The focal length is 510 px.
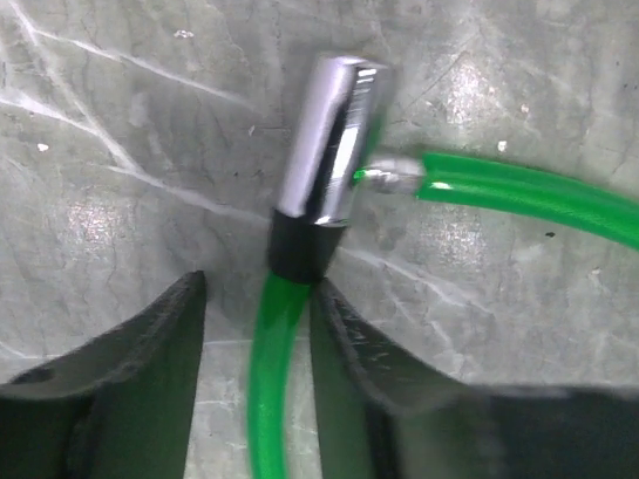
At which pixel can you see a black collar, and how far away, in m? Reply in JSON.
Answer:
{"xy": [301, 247], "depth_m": 0.140}

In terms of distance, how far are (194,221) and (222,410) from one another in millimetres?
67

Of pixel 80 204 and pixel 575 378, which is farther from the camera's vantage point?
pixel 575 378

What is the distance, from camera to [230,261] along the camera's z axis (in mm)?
149

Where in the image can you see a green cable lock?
[605, 218]

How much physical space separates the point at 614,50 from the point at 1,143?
0.165 m

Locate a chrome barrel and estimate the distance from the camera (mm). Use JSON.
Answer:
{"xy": [333, 136], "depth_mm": 128}

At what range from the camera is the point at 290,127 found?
13.5 centimetres

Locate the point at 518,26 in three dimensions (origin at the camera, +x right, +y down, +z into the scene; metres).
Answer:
(0.050, -0.054, 0.130)

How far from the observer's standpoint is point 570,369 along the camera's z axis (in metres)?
0.170

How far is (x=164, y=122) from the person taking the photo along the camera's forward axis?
0.436 ft

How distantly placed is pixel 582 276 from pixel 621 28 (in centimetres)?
6.9

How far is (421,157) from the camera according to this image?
0.139 meters

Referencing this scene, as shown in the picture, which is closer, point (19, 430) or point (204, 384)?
point (19, 430)

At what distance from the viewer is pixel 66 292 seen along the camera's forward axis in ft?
0.490

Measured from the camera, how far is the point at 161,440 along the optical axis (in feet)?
0.255

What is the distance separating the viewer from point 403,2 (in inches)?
4.96

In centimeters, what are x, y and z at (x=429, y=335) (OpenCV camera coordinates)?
(3.4, 3.0, 16.2)

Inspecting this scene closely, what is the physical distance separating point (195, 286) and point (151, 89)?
2.09 inches

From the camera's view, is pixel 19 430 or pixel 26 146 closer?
pixel 19 430
